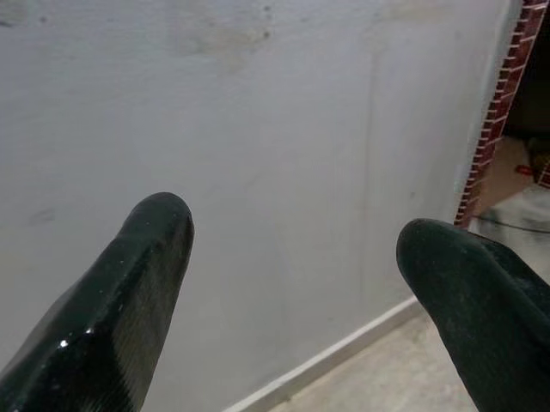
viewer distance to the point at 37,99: 14.7 inches
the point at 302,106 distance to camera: 21.2 inches
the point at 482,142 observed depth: 31.3 inches
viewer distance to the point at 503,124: 30.9 inches
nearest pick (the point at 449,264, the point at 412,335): the point at 449,264
